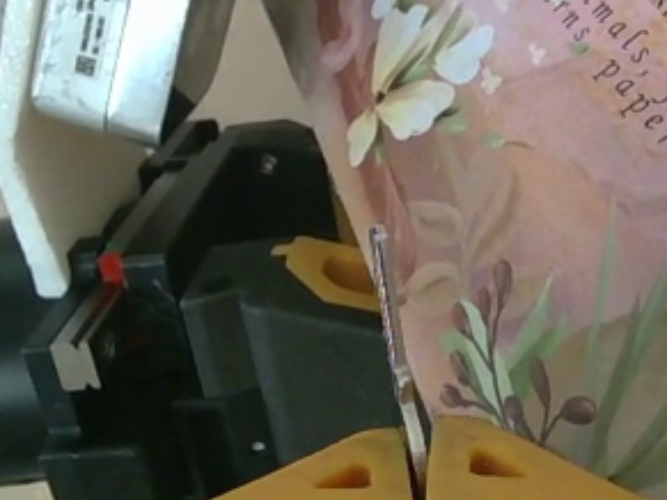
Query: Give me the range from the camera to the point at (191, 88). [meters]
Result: About 0.160 m.
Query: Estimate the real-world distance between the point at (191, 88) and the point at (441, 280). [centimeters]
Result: About 6.3 cm.
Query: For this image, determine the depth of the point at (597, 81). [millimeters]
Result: About 106 mm.
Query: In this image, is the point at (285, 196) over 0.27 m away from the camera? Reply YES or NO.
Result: NO.
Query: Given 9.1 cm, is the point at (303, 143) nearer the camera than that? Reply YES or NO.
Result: NO.
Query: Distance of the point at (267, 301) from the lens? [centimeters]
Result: About 15.0 cm.
